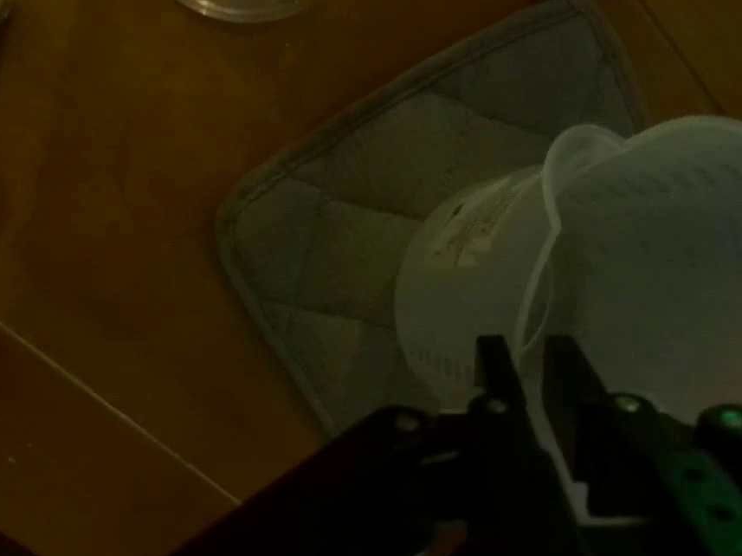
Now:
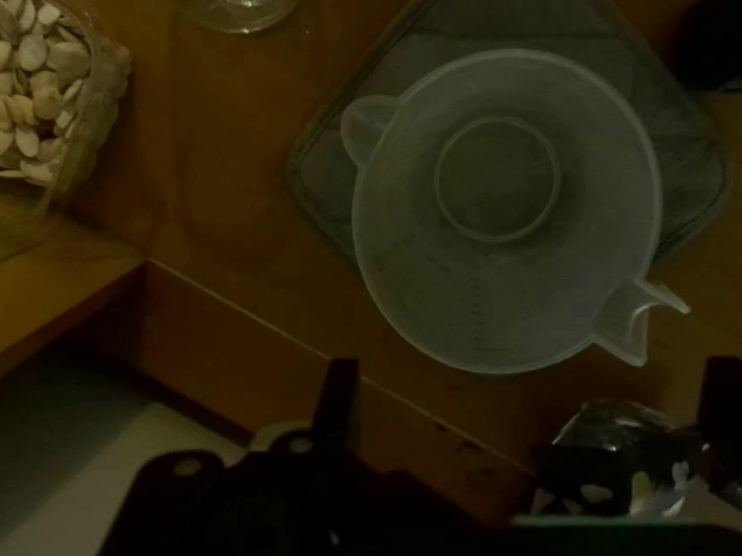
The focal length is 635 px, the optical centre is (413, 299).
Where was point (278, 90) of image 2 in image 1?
[232, 108]
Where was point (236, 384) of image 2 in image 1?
[50, 494]
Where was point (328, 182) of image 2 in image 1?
[271, 245]
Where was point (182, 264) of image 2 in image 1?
[9, 309]
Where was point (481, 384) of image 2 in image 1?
hidden
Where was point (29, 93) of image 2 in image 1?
out of view
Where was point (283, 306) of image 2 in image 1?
[156, 395]
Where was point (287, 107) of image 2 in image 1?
[239, 134]
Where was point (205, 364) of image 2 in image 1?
[6, 459]
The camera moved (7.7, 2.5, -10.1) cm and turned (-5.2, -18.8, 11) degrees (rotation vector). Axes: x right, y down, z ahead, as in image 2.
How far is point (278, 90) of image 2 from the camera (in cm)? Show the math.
Same point in image 1: (232, 108)
Lens distortion: small
Corrected for the turn = (232, 108) rotated by (5.2, 18.8, -11) degrees = (404, 72)
Parallax in x = 404 - 278 = 126 px
Pixels from centre = 404 - 413 = -9 px
Depth = (focal length × move right - pixels from centre × move ahead) / parallax = (635 × 7.7 - (-9) × (-10.1)) / 126 = (4889.5 - 90.9) / 126 = 4798.6 / 126 = 38.1 cm
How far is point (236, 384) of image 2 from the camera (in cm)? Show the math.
Same point in image 1: (50, 494)
Lens distortion: small
Corrected for the turn = (50, 494) rotated by (5.2, 18.8, -11) degrees = (326, 453)
Parallax in x = 326 - 236 = 90 px
Pixels from centre = 326 - 413 = -87 px
Depth = (focal length × move right - pixels from centre × move ahead) / parallax = (635 × 7.7 - (-87) × (-10.1)) / 90 = (4889.5 - 878.7) / 90 = 4010.8 / 90 = 44.6 cm
